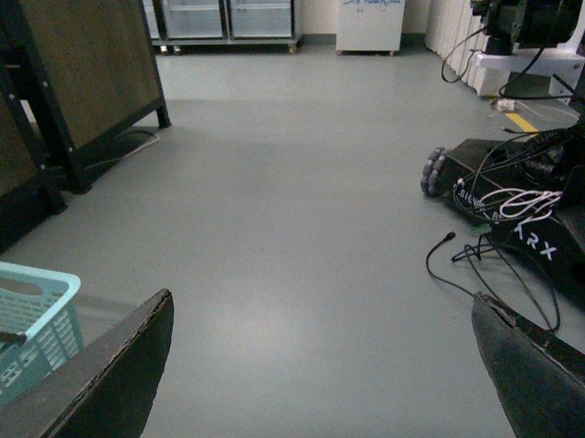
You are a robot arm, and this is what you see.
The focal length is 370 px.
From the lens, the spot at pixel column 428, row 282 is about 829 mm away.
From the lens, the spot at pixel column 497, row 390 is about 89 mm away.
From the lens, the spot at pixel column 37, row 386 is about 65 mm away.
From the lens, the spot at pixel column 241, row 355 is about 678 mm away.
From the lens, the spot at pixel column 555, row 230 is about 731 mm away.
